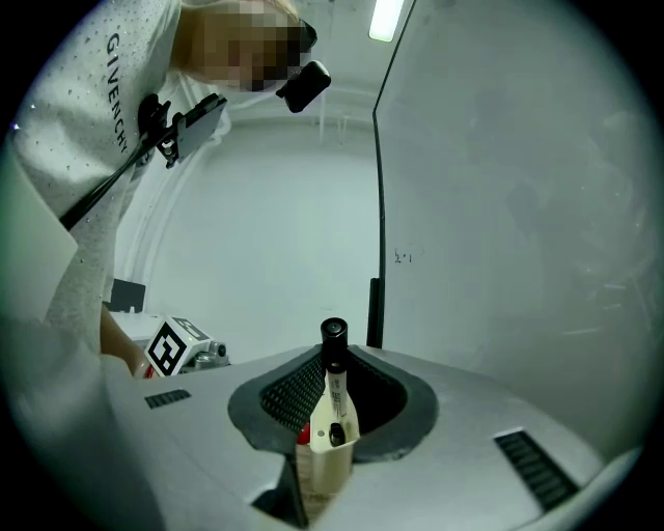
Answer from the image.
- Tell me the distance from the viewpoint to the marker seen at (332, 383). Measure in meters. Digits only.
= 0.106
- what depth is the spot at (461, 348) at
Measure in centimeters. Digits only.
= 9.7
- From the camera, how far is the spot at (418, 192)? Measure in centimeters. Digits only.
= 17.9
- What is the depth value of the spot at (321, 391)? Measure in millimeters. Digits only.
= 90
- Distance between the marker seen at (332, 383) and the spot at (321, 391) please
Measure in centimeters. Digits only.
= 1.8
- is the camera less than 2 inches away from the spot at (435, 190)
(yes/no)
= no
